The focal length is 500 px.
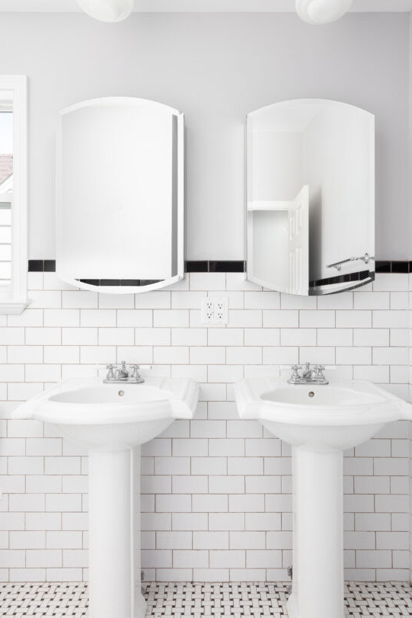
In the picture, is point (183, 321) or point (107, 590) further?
point (183, 321)

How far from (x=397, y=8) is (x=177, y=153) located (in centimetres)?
117

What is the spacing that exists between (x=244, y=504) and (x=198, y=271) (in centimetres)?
106

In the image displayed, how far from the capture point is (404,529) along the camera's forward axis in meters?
2.23

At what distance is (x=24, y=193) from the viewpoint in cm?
223

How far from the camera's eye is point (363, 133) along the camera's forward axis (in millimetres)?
2099

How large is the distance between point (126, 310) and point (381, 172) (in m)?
1.31

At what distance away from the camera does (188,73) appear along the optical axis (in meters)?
2.19

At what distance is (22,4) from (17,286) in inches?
48.8

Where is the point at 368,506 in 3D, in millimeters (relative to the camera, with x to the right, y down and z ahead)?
(728, 883, 2235)

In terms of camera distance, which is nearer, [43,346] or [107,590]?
[107,590]

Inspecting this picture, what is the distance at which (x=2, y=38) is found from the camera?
7.27 feet

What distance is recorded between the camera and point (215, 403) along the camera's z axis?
2236 mm

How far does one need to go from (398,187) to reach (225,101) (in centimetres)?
87

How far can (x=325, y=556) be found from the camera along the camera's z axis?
1826 millimetres

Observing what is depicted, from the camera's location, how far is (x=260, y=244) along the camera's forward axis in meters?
2.14

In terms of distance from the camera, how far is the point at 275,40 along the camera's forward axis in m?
2.18

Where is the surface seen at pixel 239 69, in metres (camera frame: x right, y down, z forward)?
(0.15, -1.07, 2.19)

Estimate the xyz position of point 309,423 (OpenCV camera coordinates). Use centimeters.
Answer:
(34, 37, 163)

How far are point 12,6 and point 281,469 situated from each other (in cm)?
238
